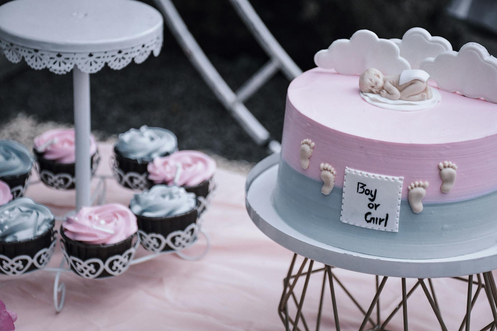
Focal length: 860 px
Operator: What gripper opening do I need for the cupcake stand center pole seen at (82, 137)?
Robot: 1.4 centimetres.
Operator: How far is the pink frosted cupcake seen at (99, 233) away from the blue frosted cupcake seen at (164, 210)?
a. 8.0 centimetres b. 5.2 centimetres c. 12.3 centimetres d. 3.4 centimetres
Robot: a
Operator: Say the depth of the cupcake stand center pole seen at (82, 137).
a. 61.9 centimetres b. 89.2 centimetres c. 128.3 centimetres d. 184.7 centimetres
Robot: b
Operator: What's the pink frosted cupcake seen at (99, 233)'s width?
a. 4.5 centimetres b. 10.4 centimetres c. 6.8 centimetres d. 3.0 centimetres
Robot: c
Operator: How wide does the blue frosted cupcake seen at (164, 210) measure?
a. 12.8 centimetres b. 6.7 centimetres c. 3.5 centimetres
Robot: b
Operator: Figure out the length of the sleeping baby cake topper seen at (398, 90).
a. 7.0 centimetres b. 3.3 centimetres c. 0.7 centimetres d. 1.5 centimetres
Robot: a
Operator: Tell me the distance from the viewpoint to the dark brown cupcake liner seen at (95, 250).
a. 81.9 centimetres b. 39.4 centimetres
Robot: a
